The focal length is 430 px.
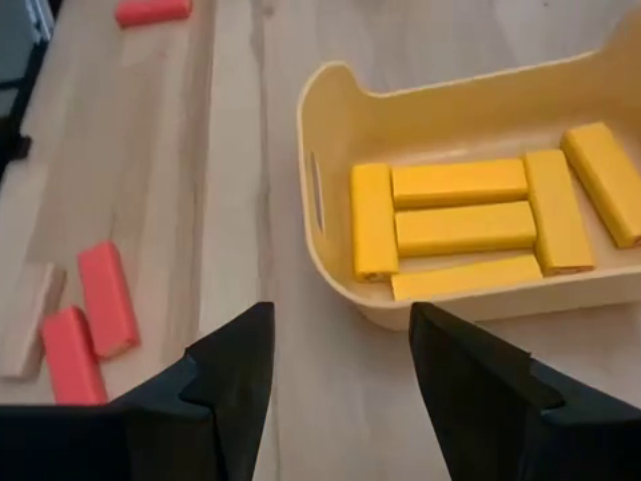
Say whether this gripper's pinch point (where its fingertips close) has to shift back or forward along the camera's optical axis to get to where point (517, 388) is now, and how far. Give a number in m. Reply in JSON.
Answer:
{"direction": "back", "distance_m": 0.045}

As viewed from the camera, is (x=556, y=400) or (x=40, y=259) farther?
(x=40, y=259)

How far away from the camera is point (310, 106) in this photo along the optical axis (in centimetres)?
22.3

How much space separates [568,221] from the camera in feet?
0.76

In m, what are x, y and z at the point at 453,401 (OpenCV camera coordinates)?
(0.025, 0.031, 0.082)

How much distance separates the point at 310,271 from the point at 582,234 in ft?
0.48

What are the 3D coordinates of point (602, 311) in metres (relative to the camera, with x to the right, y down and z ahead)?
(0.144, 0.037, 0.223)

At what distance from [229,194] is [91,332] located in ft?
0.41

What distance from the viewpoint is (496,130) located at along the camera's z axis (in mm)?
272

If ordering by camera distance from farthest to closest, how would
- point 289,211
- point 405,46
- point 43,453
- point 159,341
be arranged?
point 405,46
point 289,211
point 159,341
point 43,453

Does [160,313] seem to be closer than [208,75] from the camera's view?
Yes

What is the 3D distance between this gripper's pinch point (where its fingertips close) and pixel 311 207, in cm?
9.2

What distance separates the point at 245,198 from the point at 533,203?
0.585ft

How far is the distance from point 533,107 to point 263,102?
0.624 feet

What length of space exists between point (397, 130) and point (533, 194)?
87 mm

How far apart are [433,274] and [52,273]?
0.811ft

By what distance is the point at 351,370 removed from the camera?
0.757ft

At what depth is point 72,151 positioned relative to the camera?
0.35m

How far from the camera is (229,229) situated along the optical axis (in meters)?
0.29

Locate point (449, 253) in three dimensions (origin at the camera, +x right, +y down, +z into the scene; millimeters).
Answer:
(72, 7, 243)

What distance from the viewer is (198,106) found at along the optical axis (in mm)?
348

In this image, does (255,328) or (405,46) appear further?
(405,46)

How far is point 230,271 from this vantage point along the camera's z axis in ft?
0.89

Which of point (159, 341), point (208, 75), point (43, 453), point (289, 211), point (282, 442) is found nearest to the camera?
point (43, 453)

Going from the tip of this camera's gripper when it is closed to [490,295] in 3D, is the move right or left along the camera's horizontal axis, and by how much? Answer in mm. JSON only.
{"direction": "right", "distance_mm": 57}

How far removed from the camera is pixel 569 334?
0.22 m

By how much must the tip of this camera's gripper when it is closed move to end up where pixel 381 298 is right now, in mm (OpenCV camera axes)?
(27, 13, 132)
